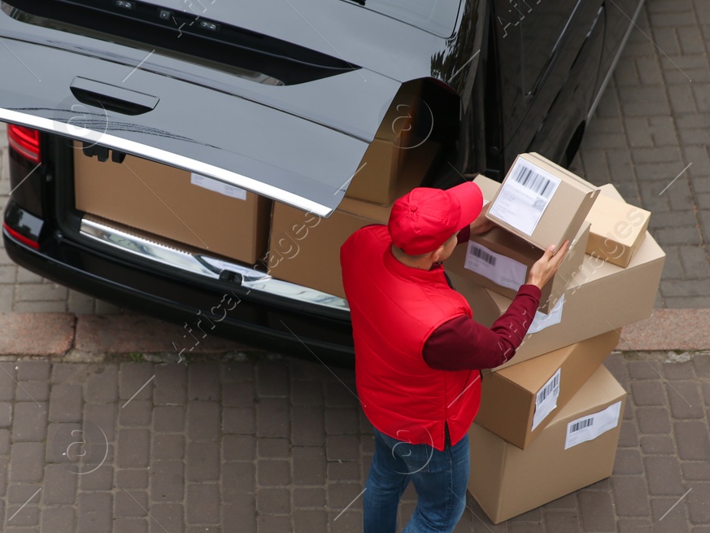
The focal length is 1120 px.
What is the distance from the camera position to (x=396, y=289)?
12.0 feet

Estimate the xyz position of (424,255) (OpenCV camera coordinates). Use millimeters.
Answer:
(218, -33, 3603)

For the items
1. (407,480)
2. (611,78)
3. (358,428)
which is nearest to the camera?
(407,480)

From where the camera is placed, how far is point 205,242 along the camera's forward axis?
472 cm

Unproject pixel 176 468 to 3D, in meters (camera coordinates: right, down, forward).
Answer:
(-0.79, 0.89, 4.88)

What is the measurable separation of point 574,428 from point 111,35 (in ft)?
7.84

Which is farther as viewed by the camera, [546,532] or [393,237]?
[546,532]

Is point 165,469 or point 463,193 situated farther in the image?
point 165,469

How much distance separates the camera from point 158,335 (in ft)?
17.6

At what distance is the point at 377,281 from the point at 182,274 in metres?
1.31

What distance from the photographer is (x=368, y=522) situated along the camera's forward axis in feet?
14.3

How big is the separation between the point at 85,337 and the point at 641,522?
2655 mm

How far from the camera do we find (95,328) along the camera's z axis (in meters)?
5.35

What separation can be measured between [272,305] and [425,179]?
830 millimetres

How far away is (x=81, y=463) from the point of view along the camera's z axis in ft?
15.9

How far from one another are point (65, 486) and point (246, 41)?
2.14 m

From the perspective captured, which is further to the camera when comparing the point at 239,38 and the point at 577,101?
the point at 577,101

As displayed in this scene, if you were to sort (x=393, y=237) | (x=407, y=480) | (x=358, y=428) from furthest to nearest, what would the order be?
(x=358, y=428), (x=407, y=480), (x=393, y=237)

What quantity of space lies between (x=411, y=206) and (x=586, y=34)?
7.63 ft

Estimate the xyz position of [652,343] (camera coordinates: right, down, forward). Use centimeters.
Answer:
(142, 37, 550)

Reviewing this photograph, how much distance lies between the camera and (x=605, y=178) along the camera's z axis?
6.21 metres

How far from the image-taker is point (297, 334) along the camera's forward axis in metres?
4.74

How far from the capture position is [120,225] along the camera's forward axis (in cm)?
480
